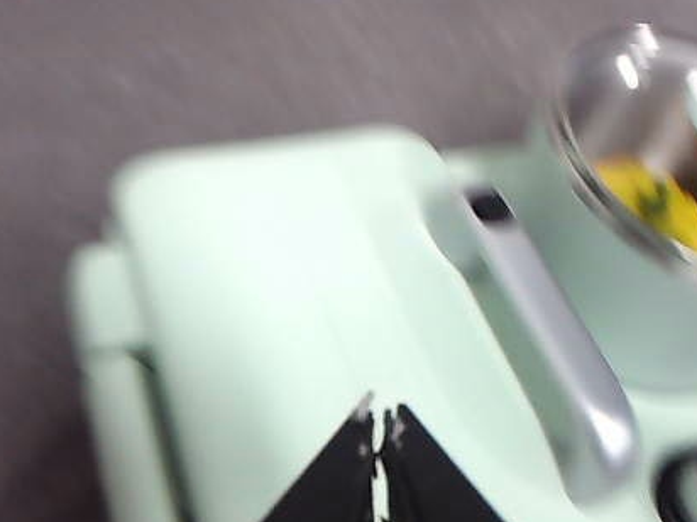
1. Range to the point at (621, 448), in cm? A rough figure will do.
The point at (621, 448) sits about 28 centimetres away.
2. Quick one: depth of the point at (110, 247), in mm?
Close to 332 millimetres.
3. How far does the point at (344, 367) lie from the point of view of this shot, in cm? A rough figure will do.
The depth is 31 centimetres.
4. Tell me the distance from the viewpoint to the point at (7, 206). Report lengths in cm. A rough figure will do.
Its depth is about 43 centimetres.
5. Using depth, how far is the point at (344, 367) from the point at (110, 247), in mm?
That's roughly 113 millimetres.
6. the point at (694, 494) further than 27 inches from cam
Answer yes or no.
no
